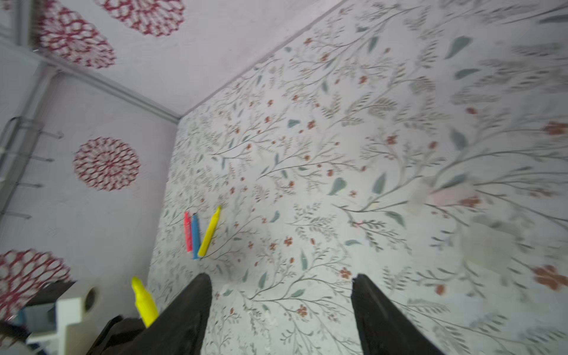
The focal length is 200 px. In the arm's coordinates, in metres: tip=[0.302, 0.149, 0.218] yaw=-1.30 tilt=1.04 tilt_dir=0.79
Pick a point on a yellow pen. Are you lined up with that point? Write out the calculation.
Yellow pen: pixel (211, 227)
Spot straight below the gripper: (387, 267)
Offset right in the picture ~ -0.367 m
Offset up in the picture ~ 0.075 m
Picture right, in the arm's axes = (cos(yaw), sin(yaw)) = (cos(-1.30), sin(-1.30)) = (0.267, -0.964)
Picture up, in the arm's axes = (-sin(yaw), cos(yaw)) = (0.964, 0.267)
Move = offset right * picture right + offset up * picture up = -0.367 * (0.267, -0.964) + 0.075 * (0.964, 0.267) = (-0.026, 0.374) m
New position = tip + move = (0.302, 0.149) + (-0.026, 0.374) = (0.276, 0.523) m
Length of the move = sqrt((-0.026)**2 + 0.374**2) = 0.375 m
Lined up (within 0.02 m)? 0.375 >= 0.02, so no
